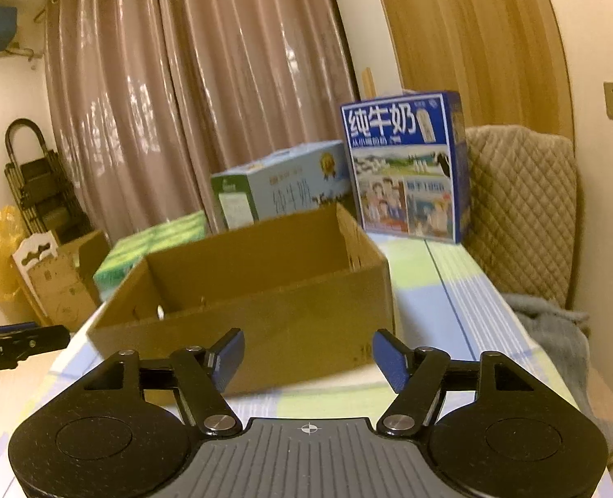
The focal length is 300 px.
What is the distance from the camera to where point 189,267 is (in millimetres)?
475

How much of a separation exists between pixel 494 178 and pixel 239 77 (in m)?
1.295

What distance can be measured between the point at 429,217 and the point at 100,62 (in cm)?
190.0

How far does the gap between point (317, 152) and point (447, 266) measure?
1.081 feet

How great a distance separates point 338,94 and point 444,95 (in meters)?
1.051

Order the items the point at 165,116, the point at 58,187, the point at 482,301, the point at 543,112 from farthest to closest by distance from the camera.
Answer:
the point at 58,187 > the point at 165,116 > the point at 543,112 > the point at 482,301

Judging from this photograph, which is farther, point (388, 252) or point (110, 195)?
point (110, 195)

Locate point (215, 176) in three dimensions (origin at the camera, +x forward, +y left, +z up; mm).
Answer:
(553, 173, 138)

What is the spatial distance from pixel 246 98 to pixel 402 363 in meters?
1.554

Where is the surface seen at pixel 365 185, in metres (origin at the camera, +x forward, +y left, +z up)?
(0.621, -0.122, 0.132)

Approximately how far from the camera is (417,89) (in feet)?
1.862

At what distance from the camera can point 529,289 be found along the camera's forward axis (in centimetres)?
63.8

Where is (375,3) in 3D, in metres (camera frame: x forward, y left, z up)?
(0.534, -0.161, 0.582)

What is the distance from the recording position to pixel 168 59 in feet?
4.105

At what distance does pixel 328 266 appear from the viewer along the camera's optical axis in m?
0.509

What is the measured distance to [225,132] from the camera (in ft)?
4.659

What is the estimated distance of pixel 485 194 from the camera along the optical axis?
1.911 feet

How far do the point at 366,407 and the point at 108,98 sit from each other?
6.236 feet

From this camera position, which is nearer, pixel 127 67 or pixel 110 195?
pixel 127 67

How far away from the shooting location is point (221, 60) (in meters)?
1.309

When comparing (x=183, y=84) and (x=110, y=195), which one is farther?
(x=110, y=195)

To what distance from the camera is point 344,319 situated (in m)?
0.294

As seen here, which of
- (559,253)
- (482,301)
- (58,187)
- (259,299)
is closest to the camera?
(259,299)
